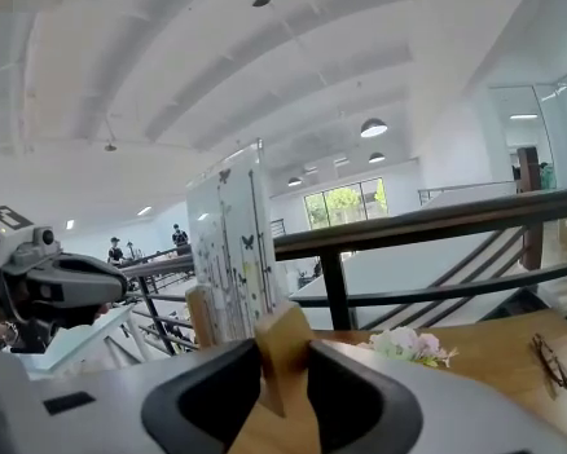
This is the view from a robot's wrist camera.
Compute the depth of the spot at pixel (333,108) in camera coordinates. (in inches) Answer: 167.6 in.
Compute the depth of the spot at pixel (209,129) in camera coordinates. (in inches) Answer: 169.0 in.
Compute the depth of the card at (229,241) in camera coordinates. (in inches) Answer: 4.2 in.
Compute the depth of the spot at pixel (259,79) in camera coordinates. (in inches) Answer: 125.2 in.
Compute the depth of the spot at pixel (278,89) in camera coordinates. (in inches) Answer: 139.8 in.
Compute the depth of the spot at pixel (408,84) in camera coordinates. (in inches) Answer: 136.2 in.
